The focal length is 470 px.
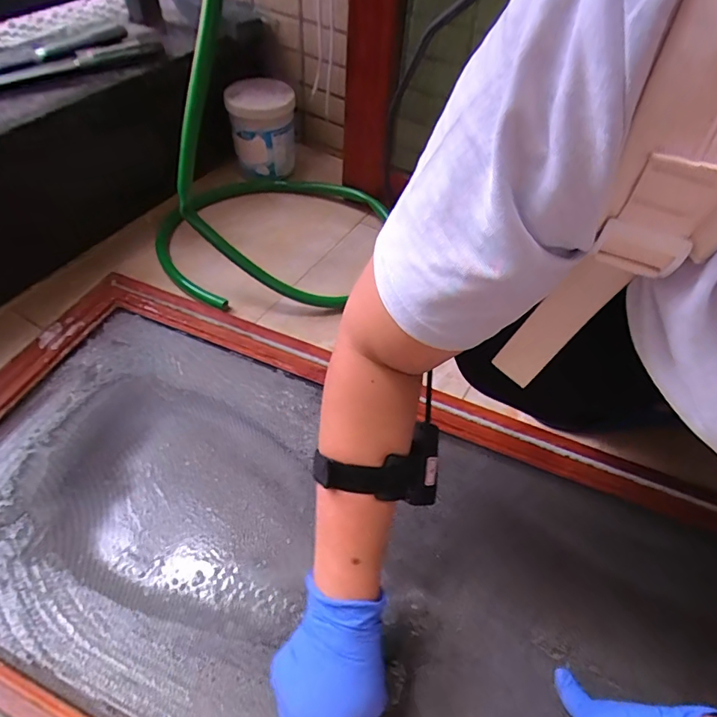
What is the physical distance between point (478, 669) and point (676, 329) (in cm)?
37.6

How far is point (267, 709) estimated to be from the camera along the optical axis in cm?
39.4

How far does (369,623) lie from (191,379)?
377 millimetres

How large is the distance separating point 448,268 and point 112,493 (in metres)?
0.460

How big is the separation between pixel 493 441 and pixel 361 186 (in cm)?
50.4

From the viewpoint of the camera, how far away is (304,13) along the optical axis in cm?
74.1

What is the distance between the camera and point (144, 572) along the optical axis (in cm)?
46.2

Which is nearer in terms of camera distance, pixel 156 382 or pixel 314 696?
pixel 314 696

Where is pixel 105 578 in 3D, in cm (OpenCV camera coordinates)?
(-24.6, 21.4, 45.7)

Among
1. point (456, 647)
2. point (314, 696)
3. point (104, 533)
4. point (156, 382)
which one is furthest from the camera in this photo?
point (156, 382)

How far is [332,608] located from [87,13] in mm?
998

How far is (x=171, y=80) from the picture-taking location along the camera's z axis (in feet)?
2.448

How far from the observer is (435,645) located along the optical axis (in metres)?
0.431

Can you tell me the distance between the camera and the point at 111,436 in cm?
54.9

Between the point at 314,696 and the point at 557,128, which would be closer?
the point at 557,128

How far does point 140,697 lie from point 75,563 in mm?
144

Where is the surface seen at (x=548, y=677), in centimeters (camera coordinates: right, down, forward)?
(17.2, 28.9, 42.4)

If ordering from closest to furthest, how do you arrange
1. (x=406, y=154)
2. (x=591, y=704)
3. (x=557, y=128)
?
1. (x=557, y=128)
2. (x=591, y=704)
3. (x=406, y=154)

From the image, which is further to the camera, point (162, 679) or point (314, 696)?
point (162, 679)

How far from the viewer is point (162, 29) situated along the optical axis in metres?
0.814

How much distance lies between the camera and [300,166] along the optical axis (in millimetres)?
945

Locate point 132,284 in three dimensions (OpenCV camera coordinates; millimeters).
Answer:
(-336, -111, 696)

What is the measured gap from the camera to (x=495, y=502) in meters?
0.517
